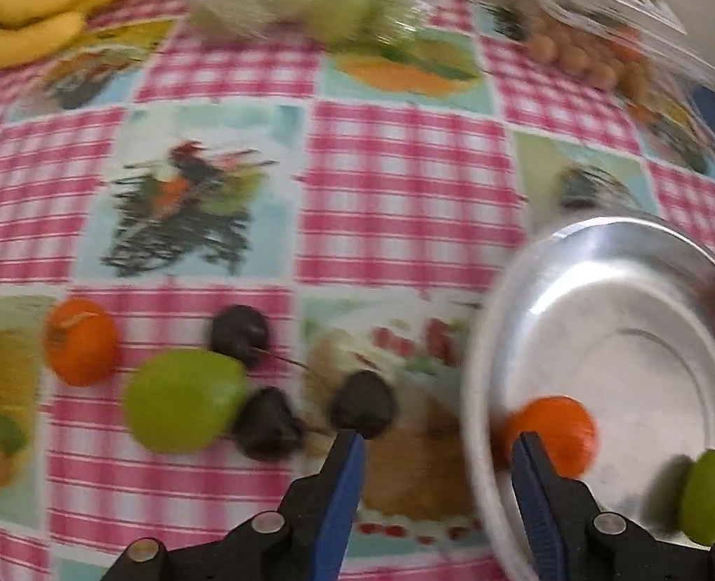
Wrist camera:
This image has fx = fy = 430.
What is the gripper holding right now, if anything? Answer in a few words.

Nothing, it is open

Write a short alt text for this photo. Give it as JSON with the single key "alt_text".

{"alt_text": "An open robot gripper above a pink checked tablecloth with assorted fruit and a shiny metal dish"}

How far are the green mango at (x=185, y=399) and the spot at (x=604, y=544) from each other (centimeters)? A rough figure will do. Digits only.

13

how far away is the spot at (x=627, y=434) from the camera in this shot
Give it in centimeters. A rough figure will do. Digits only.

18

Tell me if the spot at (x=242, y=383) is farther away than the plate at (x=638, y=325). (yes/no)

No

How far is the spot at (x=331, y=325) from the plate at (x=638, y=325) (centimeters)? A rough figure will do. Digits only.

17

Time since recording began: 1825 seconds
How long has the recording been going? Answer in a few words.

1825 seconds

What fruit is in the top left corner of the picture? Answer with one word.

Bananas

